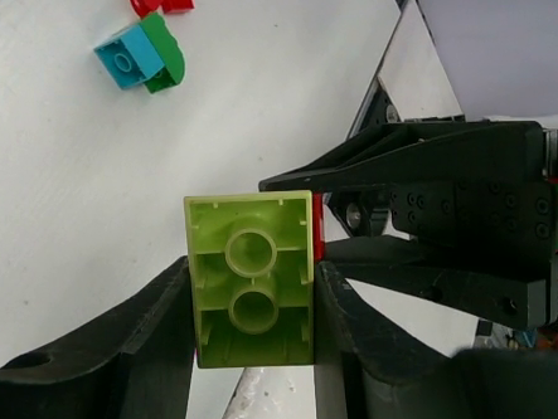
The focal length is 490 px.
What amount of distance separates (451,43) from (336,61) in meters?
0.301

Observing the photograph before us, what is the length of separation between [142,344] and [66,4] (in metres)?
0.293

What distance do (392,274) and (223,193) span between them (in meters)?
0.214

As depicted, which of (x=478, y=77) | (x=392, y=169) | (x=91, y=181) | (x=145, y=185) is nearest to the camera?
(x=392, y=169)

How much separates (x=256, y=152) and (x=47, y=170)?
7.62 inches

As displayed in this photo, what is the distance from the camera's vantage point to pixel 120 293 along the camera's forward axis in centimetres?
33.0

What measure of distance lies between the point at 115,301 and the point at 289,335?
22.9 centimetres

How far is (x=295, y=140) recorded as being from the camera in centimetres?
48.9

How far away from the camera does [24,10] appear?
0.288 m

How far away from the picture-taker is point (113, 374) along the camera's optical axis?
0.071 meters

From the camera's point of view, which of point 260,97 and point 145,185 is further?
point 260,97

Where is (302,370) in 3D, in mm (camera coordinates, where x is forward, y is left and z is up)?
(483, -23, -159)

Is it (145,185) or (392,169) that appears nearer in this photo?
(392,169)

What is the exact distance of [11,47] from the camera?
0.281m

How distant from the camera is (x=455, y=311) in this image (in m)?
0.802

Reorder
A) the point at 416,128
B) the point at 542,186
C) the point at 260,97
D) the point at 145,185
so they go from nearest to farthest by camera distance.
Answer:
the point at 542,186, the point at 416,128, the point at 145,185, the point at 260,97

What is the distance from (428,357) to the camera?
0.076 m

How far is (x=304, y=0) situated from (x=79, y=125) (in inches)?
11.72

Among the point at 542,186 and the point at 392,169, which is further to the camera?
the point at 392,169

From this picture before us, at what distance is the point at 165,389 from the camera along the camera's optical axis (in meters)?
0.103

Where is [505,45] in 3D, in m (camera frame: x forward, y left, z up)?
(0.730, -0.335, 0.242)

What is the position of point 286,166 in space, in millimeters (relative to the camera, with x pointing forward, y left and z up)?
(477, -7, 41)

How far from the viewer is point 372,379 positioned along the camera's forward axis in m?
0.061
